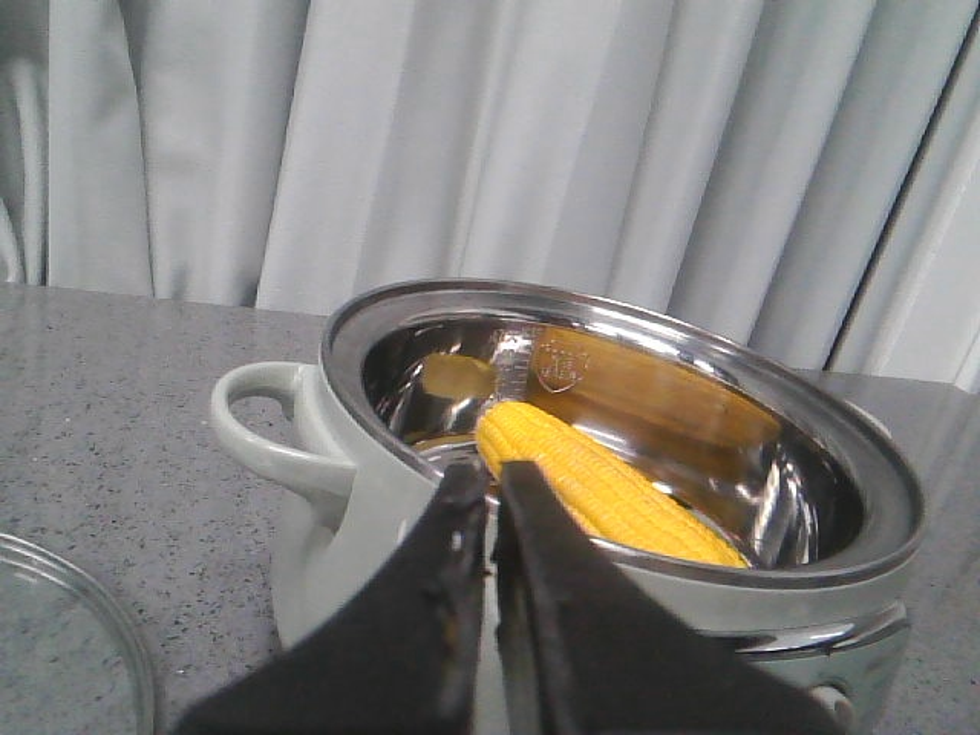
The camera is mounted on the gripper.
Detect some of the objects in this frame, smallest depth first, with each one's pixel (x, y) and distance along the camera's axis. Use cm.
- white pot: [821, 611]; 22.8 cm
- clear glass lid: [72, 660]; 30.0 cm
- yellow corn cob: [608, 498]; 32.6 cm
- metal bowl: [806, 487]; 33.7 cm
- white curtain: [737, 169]; 76.5 cm

